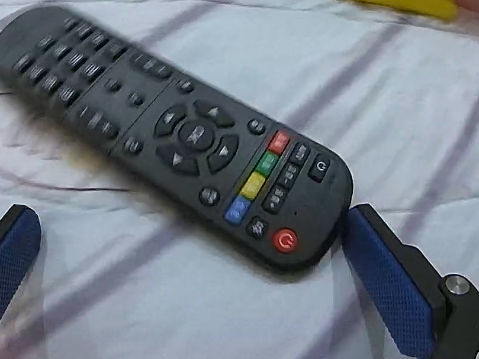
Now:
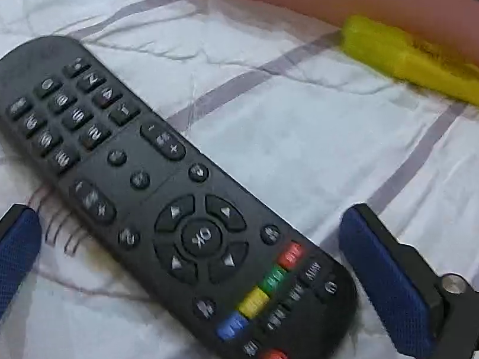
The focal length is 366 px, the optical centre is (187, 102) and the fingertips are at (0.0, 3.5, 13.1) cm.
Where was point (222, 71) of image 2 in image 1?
[172, 6]
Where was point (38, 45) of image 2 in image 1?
[32, 14]
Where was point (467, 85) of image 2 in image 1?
out of view
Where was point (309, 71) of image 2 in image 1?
out of view
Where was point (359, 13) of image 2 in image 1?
out of view
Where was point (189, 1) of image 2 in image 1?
out of view
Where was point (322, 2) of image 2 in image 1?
out of view
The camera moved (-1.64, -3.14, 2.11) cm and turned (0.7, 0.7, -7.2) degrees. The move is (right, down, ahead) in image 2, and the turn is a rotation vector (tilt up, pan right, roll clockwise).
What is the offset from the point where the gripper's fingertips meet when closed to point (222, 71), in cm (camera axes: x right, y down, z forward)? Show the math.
Match in image 1: (172, 6)
Lens distortion: small
Corrected for the turn = (172, 6) rotated by (-0.7, -0.7, 7.2) degrees = (179, 9)
Disparity in y = 9 − 71 = -62 px
Pixels from centre = 9 − 102 = -93 px
Depth = (focal length × move down − pixels from centre × move ahead) ÷ disparity = (366 × (-3.14) − (-93) × 2.11) ÷ (-62) = (-1149.24 − (-196.23)) ÷ (-62) = -953.01 ÷ (-62) = 15.4 cm
Right of the camera = (x − centre x) × depth ÷ focal length = (222 − 187) × 15.4 ÷ 366 = 1.5 cm
Down from the camera = (y − centre y) × depth ÷ focal length = (71 − 102) × 15.4 ÷ 366 = -1.3 cm
From the fingertips = (right, down, depth) − fingertips = (1.5, -1.3, 15.4) − (0.0, 3.5, 13.1) = (1.5, -4.8, 2.3) cm
Between the fingers? no
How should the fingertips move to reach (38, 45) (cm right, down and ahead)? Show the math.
Match in image 1: (32, 14)
Lens distortion: too large to triangulate
Estimated depth ≈ 13.8 cm
Right of the camera ≈ -6.0 cm
Down from the camera ≈ -2.3 cm
From the fingertips = (right, down, depth) − fingertips = (-6.0, -2.3, 13.8) − (0.0, 3.5, 13.1) = (-6.0, -5.8, 0.7) cm
Between the fingers? no
